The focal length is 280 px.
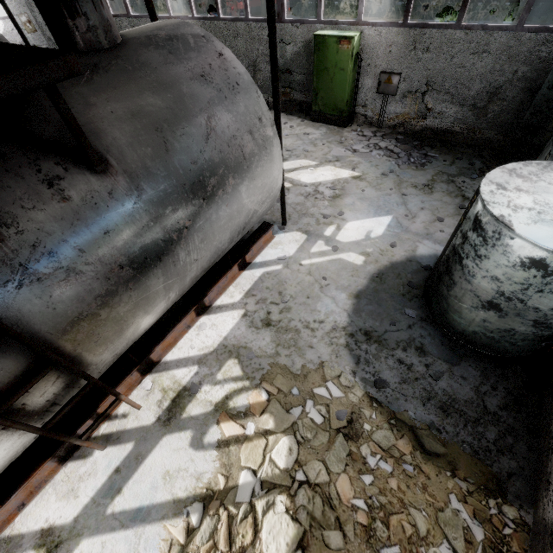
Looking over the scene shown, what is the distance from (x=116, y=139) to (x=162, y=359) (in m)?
3.40

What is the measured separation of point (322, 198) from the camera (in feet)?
23.8

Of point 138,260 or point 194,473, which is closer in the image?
point 138,260

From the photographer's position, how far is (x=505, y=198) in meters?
3.44

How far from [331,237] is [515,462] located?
15.3 feet

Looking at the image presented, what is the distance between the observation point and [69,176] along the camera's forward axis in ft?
8.61

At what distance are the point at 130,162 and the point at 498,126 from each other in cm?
970

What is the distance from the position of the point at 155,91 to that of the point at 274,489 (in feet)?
15.6

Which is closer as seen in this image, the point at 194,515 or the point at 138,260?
the point at 138,260

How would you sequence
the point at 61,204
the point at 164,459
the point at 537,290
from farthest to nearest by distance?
1. the point at 164,459
2. the point at 537,290
3. the point at 61,204

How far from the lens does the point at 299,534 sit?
2652 millimetres

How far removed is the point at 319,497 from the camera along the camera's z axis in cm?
293

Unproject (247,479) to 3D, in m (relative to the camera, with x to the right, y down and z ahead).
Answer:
(-0.35, 2.45, 3.35)

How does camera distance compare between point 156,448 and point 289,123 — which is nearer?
point 156,448

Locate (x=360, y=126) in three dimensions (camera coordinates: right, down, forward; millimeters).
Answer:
(2956, -5261, 9703)

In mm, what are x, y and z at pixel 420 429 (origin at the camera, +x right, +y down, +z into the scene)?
(1973, 2091, 3791)

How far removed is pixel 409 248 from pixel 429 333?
2.01m

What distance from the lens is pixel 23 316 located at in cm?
244

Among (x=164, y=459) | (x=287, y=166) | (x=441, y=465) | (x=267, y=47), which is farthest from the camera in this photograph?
(x=267, y=47)

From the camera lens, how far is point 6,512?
3.46 meters

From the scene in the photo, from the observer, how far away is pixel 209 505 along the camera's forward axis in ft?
11.2

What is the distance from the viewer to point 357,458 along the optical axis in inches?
135

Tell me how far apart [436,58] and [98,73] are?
8.64 metres
